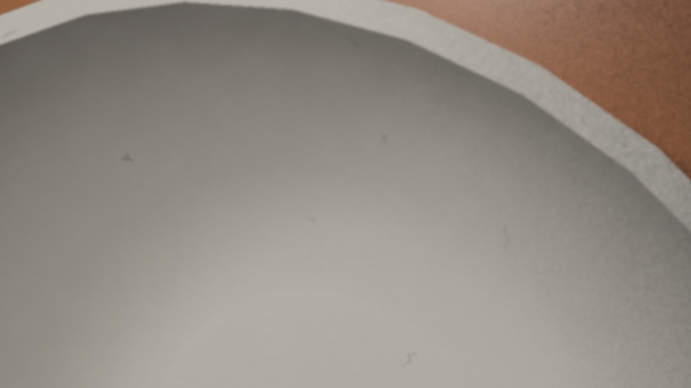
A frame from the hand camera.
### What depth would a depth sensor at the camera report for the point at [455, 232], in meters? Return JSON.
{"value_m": 0.121}

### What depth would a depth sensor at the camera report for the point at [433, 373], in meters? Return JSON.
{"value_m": 0.130}

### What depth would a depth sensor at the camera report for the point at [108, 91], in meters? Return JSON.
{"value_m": 0.115}

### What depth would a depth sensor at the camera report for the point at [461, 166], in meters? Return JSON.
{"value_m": 0.111}

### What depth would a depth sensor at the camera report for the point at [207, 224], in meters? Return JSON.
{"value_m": 0.136}

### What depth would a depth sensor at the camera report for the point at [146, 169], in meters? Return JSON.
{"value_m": 0.128}

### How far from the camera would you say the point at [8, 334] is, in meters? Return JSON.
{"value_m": 0.141}

